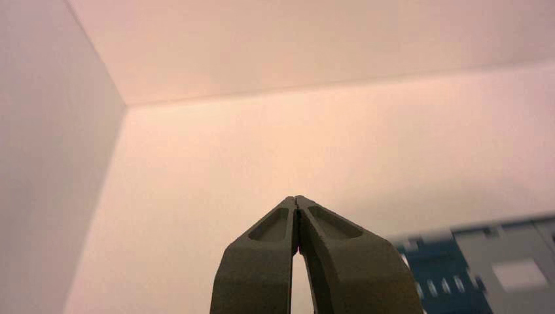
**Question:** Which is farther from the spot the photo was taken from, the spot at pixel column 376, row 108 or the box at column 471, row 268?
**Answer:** It's the spot at pixel column 376, row 108.

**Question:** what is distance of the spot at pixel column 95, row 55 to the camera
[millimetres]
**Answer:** Around 496 mm.

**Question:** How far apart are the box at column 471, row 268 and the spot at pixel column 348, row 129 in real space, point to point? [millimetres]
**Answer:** It's about 311 mm.

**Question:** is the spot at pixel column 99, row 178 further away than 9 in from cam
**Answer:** yes

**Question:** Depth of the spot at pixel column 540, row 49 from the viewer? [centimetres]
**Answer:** 60.9 cm.

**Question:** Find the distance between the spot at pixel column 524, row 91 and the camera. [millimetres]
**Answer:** Close to 592 mm.

